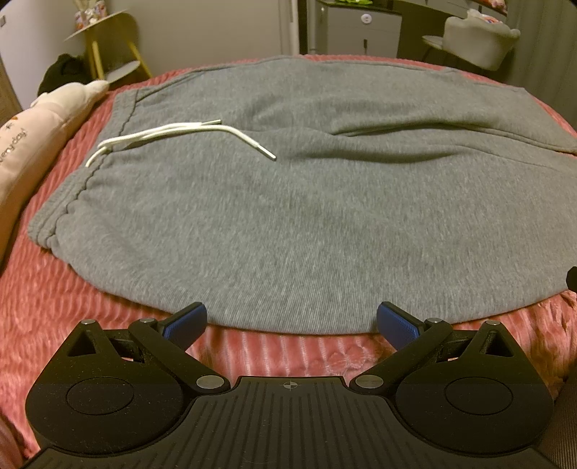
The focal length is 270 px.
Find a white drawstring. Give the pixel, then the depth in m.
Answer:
(174, 129), 0.307 m

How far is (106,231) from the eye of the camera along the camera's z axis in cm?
23.3

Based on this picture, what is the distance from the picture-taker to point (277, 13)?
128.9cm

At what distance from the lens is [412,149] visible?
0.269m

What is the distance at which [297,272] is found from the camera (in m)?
0.210

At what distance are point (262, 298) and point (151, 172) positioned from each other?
206 millimetres

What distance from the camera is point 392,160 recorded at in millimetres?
273

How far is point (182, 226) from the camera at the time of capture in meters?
0.238

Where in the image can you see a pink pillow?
(40,137)

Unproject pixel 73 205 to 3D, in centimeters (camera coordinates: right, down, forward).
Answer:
(-27.2, -4.7, 25.4)

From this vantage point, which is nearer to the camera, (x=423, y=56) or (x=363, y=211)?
(x=363, y=211)

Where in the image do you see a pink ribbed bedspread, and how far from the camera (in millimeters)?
(72,307), 203 millimeters

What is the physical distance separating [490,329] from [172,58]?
83.72 inches

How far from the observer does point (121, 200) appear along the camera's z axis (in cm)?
26.0

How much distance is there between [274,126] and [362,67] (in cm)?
28.8

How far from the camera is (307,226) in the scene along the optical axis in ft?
0.762

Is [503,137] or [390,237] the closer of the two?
[390,237]

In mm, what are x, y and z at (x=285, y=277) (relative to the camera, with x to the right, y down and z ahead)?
(-6, 26, 208)

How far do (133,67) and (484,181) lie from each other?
1927mm

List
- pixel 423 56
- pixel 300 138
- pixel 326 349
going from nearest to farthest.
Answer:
1. pixel 326 349
2. pixel 300 138
3. pixel 423 56
